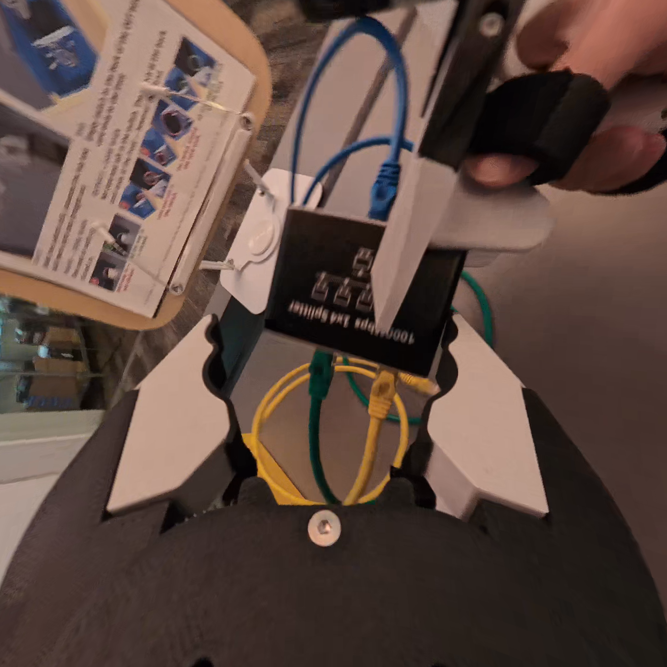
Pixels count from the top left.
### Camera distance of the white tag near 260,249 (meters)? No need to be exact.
Looks like 0.45 m.

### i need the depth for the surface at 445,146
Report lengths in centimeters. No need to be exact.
Roughly 9 cm.

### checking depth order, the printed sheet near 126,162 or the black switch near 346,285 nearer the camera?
The black switch is nearer the lens.

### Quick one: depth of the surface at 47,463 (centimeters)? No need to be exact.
247 cm from the camera.

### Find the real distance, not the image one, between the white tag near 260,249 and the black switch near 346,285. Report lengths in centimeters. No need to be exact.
Just about 37 cm.

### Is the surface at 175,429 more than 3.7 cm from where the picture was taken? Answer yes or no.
yes

